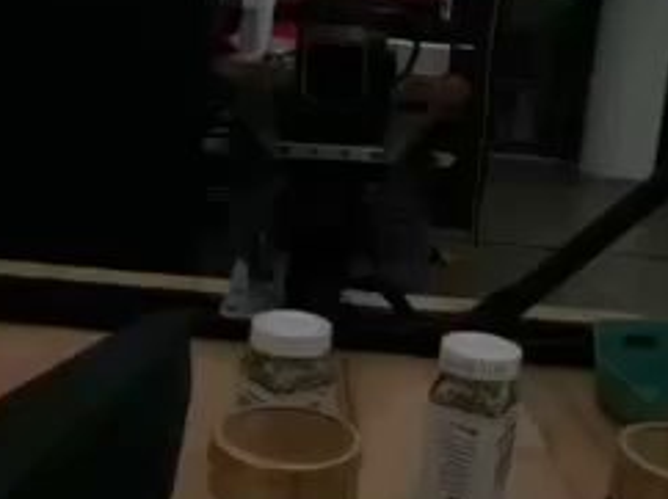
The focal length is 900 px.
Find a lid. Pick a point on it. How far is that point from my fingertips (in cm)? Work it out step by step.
Where the fingertips would meet: at (450, 357), depth ≈ 11.0 cm
Lid: at (291, 332), depth ≈ 48.3 cm
Forward = object depth − fingertip depth = 48.3 − 11.0 = 37.3 cm
Right of the fingertips ≈ -5.1 cm
Down from the fingertips ≈ 5.2 cm
Distance = √(forward² + right² + down²) = √(37.3² + (-5.1)² + 5.2²) = 38.0 cm
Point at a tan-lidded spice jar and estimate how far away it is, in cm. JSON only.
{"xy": [285, 450], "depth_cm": 34.8}
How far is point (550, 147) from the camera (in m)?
5.233
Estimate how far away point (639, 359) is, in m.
0.739
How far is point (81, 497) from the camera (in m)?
0.073
